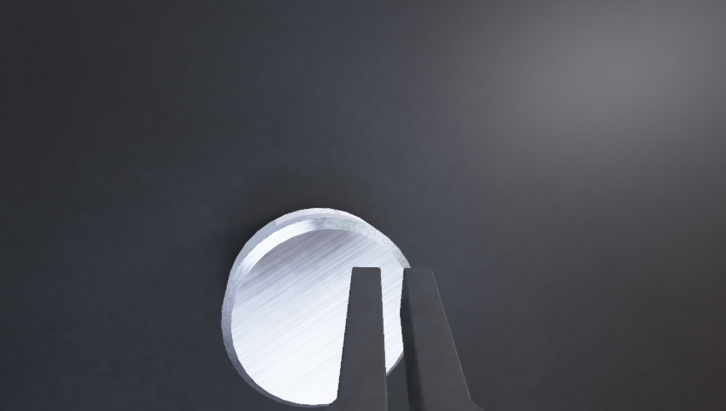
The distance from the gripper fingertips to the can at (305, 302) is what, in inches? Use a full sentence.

The separation between the fingertips and the can at (305, 302) measures 2.1 inches.

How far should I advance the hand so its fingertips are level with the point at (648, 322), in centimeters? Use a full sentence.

Moving straight along its axis, the tool tip reaches the level of the point at (648, 322) after 9.6 centimeters.

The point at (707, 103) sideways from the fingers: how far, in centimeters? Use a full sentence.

The left/right gap between the gripper fingers and the point at (707, 103) measures 20.2 centimeters to the right.

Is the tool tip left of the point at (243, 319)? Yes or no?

no

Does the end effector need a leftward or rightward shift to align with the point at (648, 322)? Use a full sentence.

The point at (648, 322) lies to the gripper's right.

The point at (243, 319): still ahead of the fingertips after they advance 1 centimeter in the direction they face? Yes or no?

yes

